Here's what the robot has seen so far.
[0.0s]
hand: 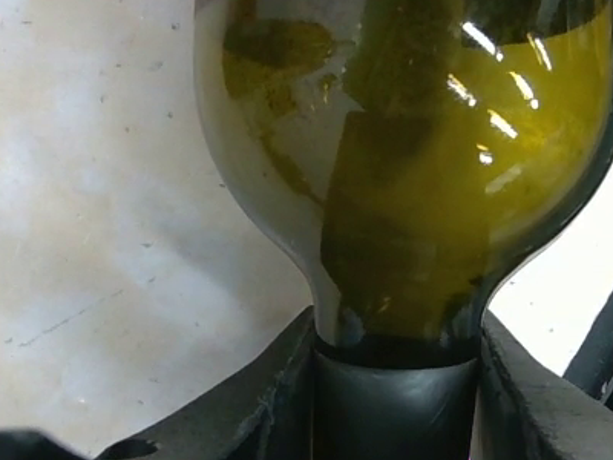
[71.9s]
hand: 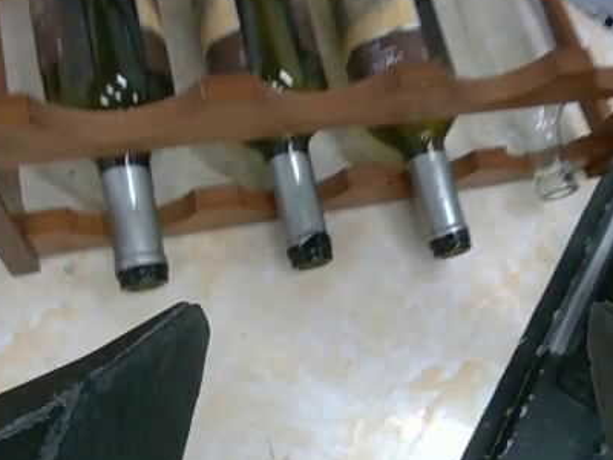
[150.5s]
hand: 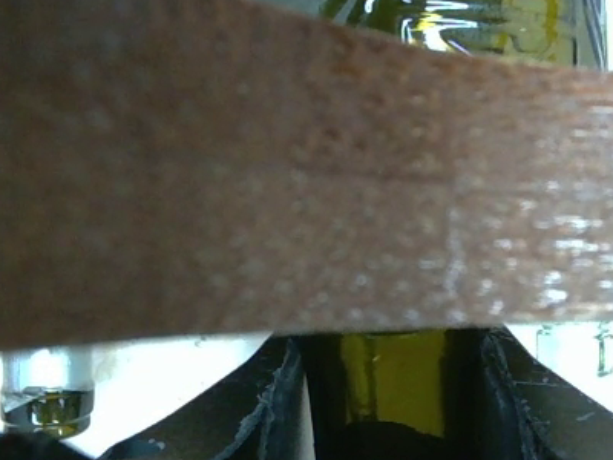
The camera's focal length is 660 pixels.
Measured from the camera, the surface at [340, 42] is 0.11 m away.
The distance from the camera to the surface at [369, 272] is 0.11 m.
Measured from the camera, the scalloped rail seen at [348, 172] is 0.11 m away.
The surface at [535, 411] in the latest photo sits 0.08 m from the camera.
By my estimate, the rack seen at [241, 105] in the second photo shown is 0.31 m from the camera.
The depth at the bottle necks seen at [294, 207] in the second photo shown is 0.41 m.
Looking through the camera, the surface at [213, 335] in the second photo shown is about 0.41 m away.
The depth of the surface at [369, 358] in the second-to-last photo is 0.43 m.
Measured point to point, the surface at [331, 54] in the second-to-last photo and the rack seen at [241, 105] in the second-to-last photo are 0.18 m apart.
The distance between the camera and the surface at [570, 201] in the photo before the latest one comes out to 0.50 m.
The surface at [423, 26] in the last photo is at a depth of 0.12 m.
